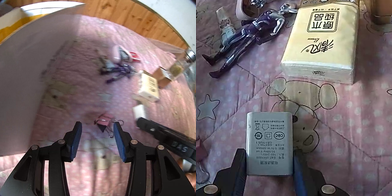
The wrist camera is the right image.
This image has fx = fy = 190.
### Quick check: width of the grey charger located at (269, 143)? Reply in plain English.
Just about 29mm.

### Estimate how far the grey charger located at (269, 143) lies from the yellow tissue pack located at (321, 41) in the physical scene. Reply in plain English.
I'd say 77mm.

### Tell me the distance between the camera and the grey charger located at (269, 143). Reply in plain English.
It's roughly 114mm from the lens.

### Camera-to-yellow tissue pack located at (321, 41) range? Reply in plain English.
119mm, roughly.

